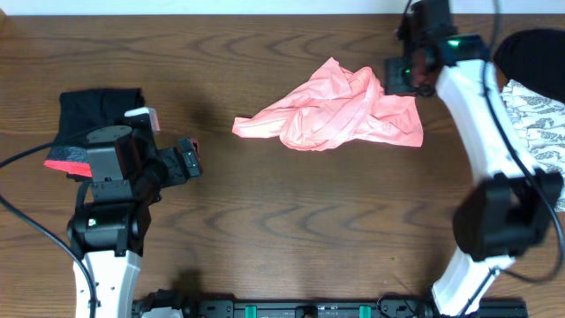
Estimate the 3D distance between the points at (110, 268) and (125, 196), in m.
0.100
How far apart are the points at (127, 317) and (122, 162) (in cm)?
18.8
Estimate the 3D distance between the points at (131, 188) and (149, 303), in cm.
26.9
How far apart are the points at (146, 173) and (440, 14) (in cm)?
50.1
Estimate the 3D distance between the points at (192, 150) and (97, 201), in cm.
17.2
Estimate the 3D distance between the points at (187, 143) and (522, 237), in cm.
48.3
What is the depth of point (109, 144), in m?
0.495
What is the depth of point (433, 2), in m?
0.612
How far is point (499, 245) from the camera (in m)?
0.486
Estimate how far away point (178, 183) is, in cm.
64.7
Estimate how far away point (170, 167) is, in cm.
63.5
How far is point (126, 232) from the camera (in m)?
0.472
